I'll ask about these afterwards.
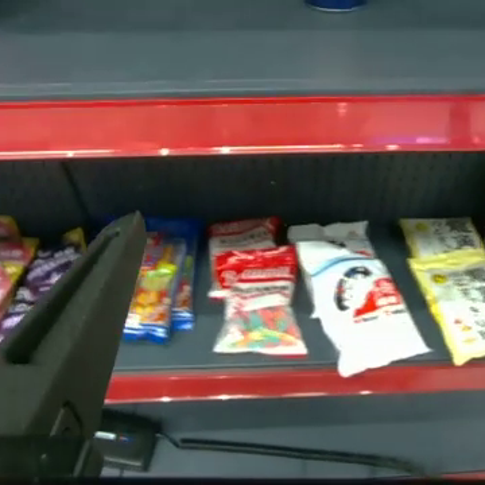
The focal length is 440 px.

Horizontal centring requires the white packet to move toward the left.
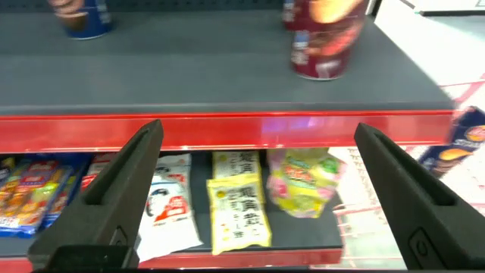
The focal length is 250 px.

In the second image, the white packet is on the left.
